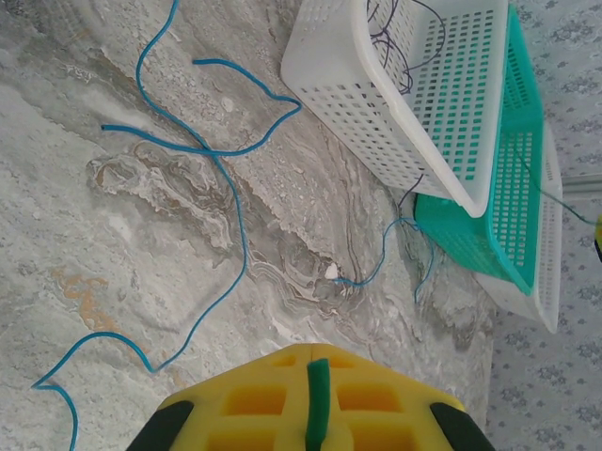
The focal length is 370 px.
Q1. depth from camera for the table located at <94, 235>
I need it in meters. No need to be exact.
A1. 0.20 m

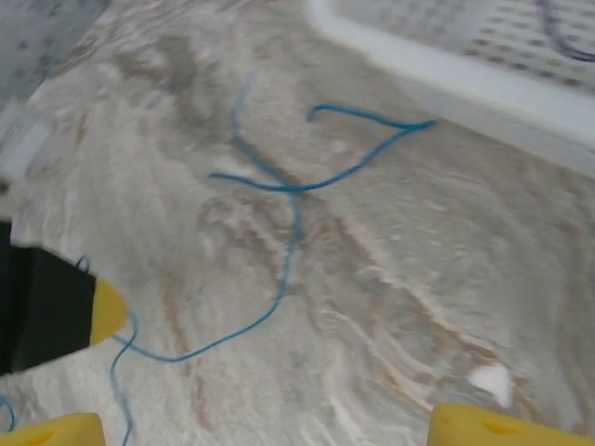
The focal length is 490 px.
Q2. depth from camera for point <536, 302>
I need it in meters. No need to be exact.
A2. 0.26 m

